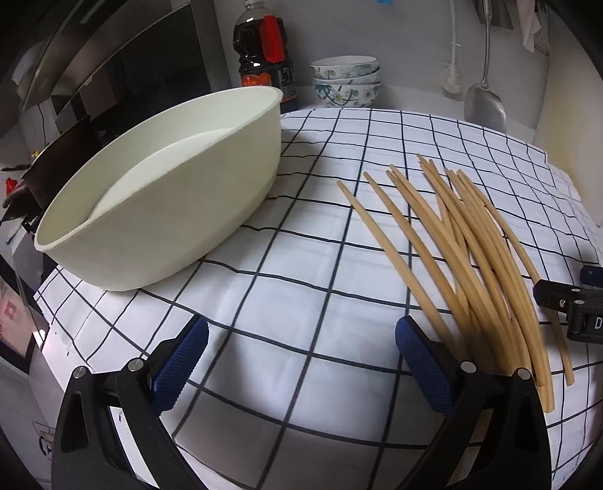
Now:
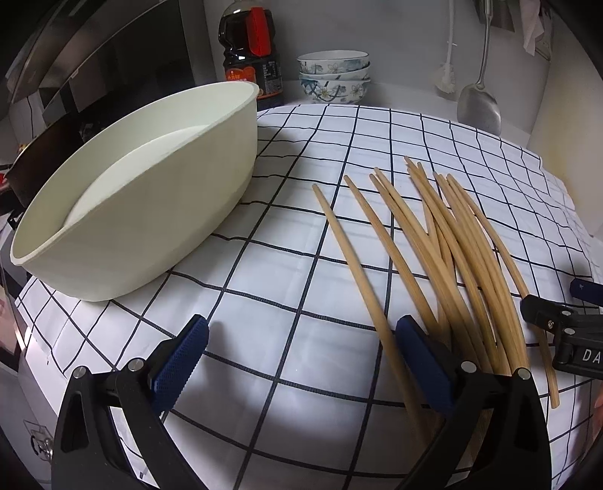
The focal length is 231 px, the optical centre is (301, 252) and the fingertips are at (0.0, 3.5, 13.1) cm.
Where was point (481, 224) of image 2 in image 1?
[491, 214]
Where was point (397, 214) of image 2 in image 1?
[414, 205]
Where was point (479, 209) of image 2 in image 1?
[488, 201]
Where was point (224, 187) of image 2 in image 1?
[251, 184]
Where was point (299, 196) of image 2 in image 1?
[322, 191]
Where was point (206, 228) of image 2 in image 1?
[235, 221]
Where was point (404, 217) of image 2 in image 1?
[421, 207]
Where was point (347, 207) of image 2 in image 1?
[368, 200]
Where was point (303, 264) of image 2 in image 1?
[330, 250]
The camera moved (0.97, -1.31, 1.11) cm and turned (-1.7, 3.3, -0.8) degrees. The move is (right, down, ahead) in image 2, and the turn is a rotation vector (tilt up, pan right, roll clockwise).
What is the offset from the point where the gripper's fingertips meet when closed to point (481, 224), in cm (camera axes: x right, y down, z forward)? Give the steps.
Same point in image 1: (491, 214)
Lens distortion: too large to triangulate
Estimated depth ~ 15.5 cm
Right of the camera ~ 15.5 cm
Down from the camera ~ -2.4 cm
Offset = (right, down, depth) - fingertips = (15.5, -2.4, 15.5) - (0.0, 3.5, 13.1) = (15.5, -5.9, 2.4) cm
Between the fingers? no
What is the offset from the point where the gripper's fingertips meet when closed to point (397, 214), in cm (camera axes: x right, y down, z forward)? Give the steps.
Same point in image 1: (414, 205)
Lens distortion: too large to triangulate
Estimated depth ~ 15.6 cm
Right of the camera ~ 6.9 cm
Down from the camera ~ -2.8 cm
Offset = (right, down, depth) - fingertips = (6.9, -2.8, 15.6) - (0.0, 3.5, 13.1) = (6.9, -6.3, 2.5) cm
Between the fingers? no
